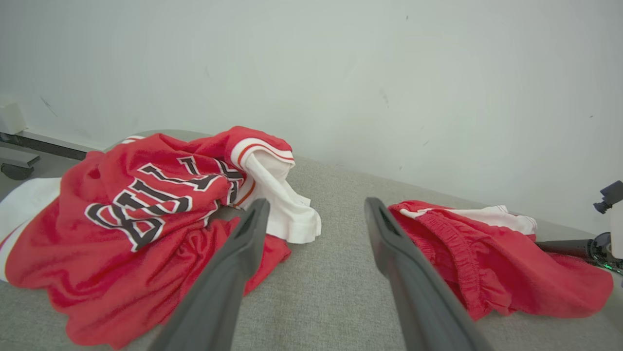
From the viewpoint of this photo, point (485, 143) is 645 millimeters away.
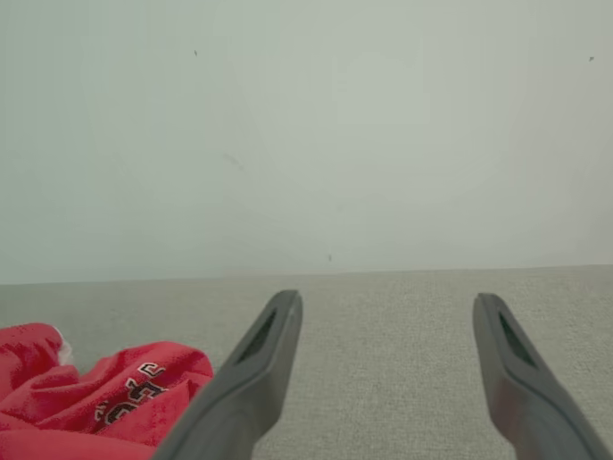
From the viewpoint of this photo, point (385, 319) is 371 millimeters away.
